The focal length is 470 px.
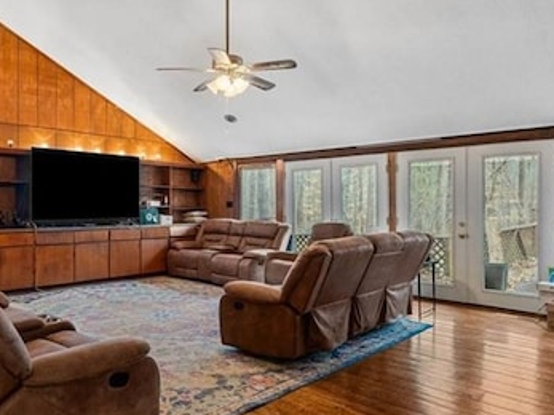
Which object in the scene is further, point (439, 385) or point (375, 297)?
point (375, 297)

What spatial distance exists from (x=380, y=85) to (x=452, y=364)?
3319 mm

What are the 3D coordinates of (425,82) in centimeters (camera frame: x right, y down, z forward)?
(162, -140, 569)

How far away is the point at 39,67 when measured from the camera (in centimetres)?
705

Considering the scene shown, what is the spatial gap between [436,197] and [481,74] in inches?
78.0

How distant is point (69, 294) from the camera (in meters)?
6.14

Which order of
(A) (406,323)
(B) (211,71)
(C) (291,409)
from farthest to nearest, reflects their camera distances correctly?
(A) (406,323)
(B) (211,71)
(C) (291,409)

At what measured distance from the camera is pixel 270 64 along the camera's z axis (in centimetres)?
422

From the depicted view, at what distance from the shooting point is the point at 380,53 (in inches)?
211

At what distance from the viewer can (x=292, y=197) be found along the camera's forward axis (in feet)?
27.5

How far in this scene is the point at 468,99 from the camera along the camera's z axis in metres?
5.86

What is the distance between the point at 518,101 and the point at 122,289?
546 centimetres

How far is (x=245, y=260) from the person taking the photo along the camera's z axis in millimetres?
6992

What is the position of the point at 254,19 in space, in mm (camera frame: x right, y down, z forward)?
(-273, -2053, 5289)

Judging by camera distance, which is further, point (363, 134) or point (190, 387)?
point (363, 134)

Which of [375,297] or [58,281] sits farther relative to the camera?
[58,281]

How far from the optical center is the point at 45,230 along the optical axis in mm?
6449

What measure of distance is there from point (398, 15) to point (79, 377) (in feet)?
14.1

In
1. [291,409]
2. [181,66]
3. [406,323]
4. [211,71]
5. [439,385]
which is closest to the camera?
[291,409]

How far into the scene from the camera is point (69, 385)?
1928mm

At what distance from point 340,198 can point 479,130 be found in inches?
86.3

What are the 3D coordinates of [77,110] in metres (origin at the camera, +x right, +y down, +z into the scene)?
(-3.33, -1.62, 7.52)

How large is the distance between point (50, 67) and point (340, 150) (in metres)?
4.83
